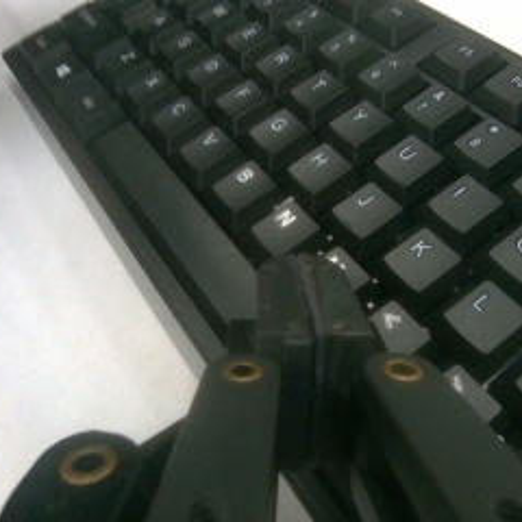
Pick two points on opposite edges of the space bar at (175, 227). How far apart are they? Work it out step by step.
Real size ≈ 1.7 cm
Opposite edges: (152, 245), (201, 209)
Size in pixels = sqrt((201 - 152)^2 + (245 - 209)^2) = 61 px
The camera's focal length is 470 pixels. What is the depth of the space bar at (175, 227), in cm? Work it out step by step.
Depth = focal length * real size / size in pixels = 470 * 1.7 / 61 = 13.1 cm
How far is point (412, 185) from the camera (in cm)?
12.1
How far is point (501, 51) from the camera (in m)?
0.142
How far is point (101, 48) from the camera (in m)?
0.176
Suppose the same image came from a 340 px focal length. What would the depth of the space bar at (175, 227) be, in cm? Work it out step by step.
Depth = focal length * real size / size in pixels = 340 * 1.7 / 61 = 9.5 cm
